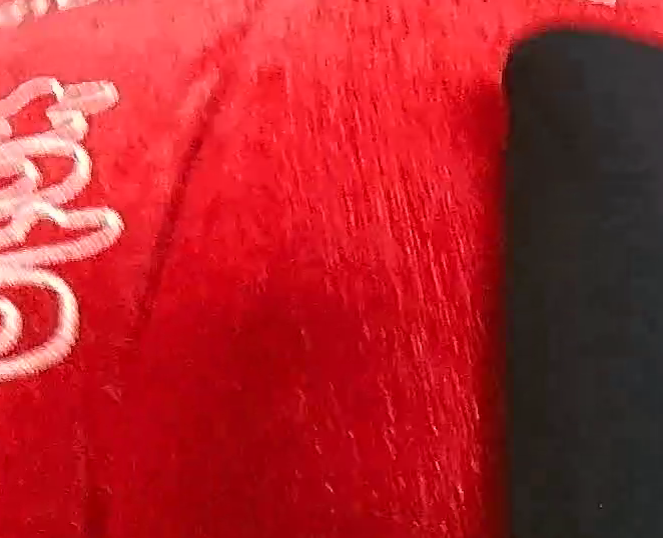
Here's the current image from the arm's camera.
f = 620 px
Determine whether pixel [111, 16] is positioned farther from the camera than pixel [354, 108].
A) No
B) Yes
B

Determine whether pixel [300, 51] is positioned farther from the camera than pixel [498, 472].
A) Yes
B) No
A

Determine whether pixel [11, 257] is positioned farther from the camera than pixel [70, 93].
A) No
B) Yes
A

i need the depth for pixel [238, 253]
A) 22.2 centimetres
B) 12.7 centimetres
A

